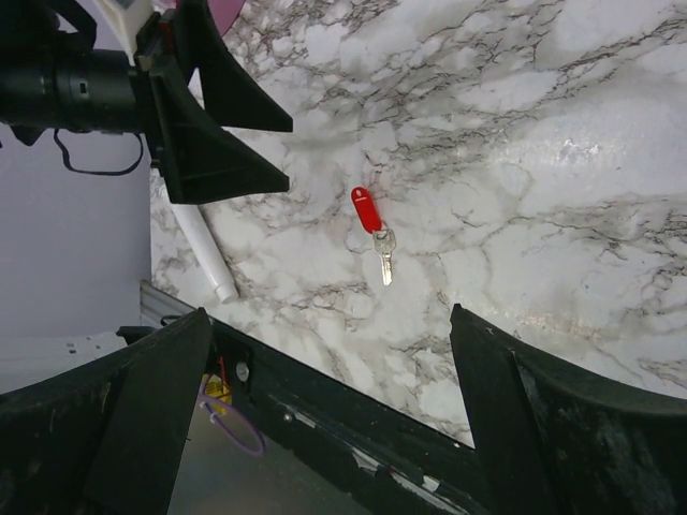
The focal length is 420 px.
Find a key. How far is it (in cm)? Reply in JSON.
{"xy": [384, 240], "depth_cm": 40.6}
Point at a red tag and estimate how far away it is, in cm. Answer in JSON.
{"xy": [361, 197], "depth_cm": 40.1}
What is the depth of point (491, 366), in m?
0.11
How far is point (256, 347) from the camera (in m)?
0.58
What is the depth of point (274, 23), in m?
0.49
